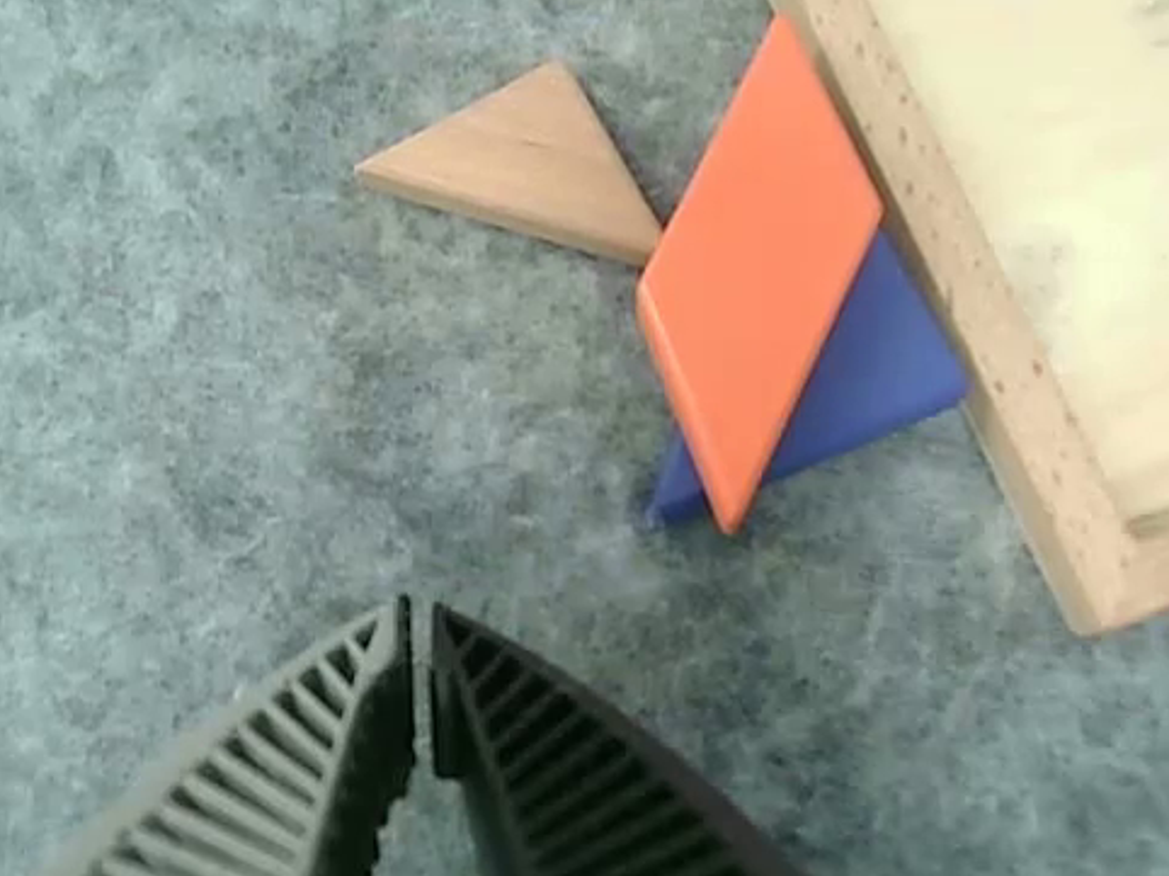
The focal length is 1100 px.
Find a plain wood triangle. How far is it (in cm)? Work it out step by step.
Location: (525, 158)
Edge pixels: (499, 228), (547, 64)
Size in the image = √((547 - 499)² + (228 - 64)²) = 171 px
Actual size ≈ 2.2 cm
Distance = focal length × actual size / size in the image = 1100 × 2.2 / 171 = 14.2 cm
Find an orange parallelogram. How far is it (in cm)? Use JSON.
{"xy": [760, 277], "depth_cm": 12.5}
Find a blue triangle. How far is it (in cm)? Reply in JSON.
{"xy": [874, 362], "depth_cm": 13.5}
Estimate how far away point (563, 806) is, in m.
0.093
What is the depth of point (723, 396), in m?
0.122
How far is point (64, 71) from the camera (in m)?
0.150
